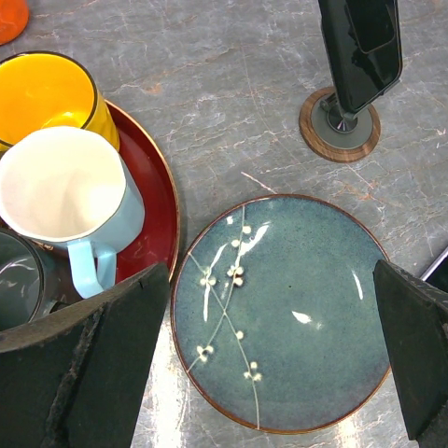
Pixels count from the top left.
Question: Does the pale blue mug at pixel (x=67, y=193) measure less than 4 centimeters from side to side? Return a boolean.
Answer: False

